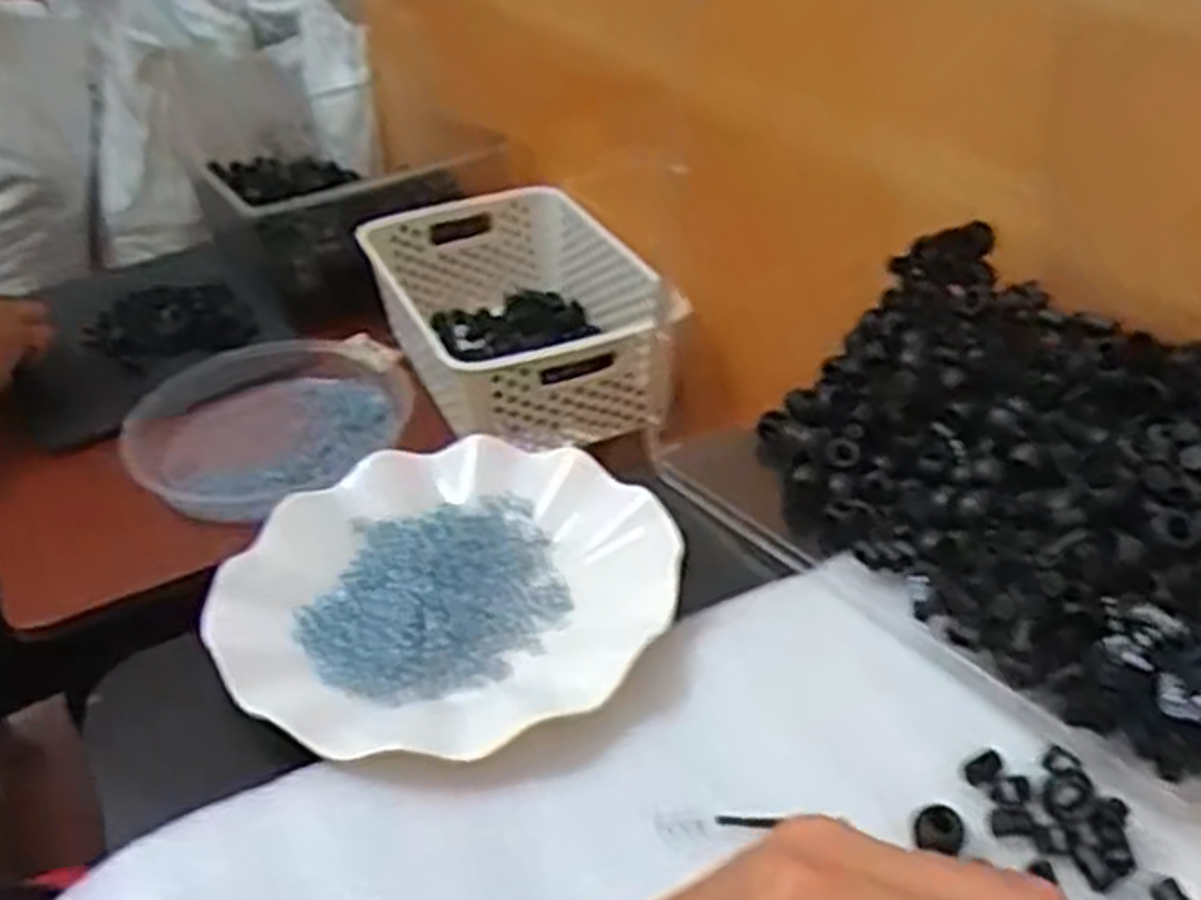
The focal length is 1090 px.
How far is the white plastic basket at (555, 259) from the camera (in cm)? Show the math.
Edge pixels: (382, 305), (688, 305)
True size ≈ 27.4 cm
Apparent size = 688 - 382 = 306 px
Depth = focal length × true size / apparent size = 1090 × 27.4 / 306 = 97.6 cm
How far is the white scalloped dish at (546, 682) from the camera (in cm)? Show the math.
Edge pixels: (205, 600), (679, 597)
True size ≈ 19.7 cm
Apparent size = √((679 - 205)² + (600 - 597)²) = 474 px
Depth = focal length × true size / apparent size = 1090 × 19.7 / 474 = 45.3 cm
